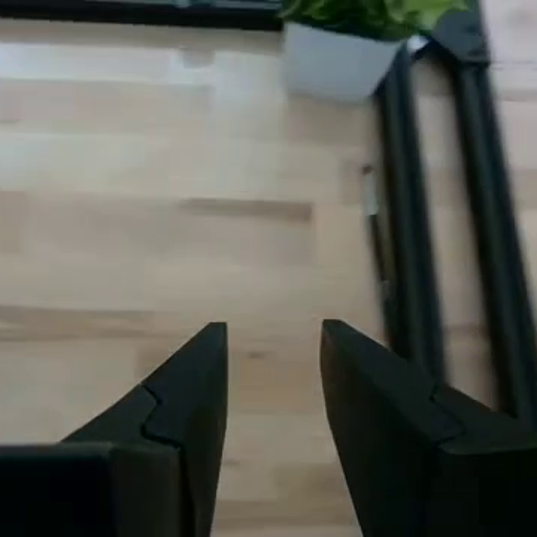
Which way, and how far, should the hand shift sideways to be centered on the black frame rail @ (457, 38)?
right: 5.5 inches
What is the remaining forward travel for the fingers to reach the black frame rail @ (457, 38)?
10.7 inches
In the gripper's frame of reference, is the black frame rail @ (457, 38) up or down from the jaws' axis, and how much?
up: 3.4 inches
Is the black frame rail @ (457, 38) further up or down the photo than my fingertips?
up
